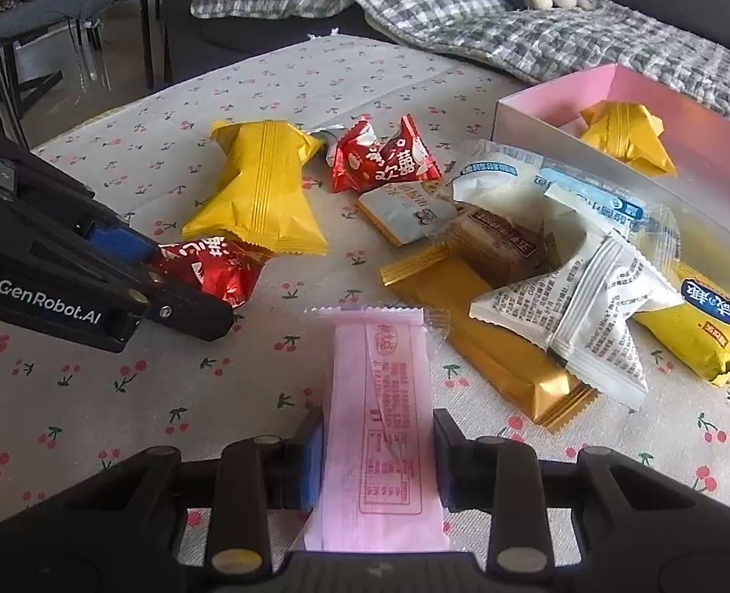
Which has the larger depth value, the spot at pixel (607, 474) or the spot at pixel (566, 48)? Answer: the spot at pixel (566, 48)
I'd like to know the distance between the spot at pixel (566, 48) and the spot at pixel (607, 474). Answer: 49.7 centimetres
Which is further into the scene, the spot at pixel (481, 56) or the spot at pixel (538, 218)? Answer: the spot at pixel (481, 56)
